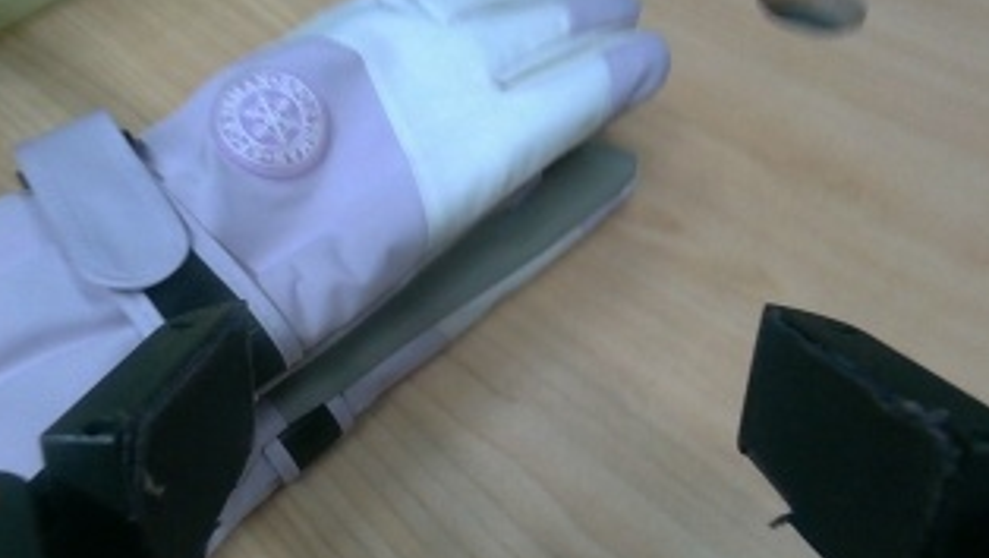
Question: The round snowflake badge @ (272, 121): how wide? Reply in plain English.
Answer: A gripper closing on the round snowflake badge @ (272, 121) needs an opening of about 0.027 m.

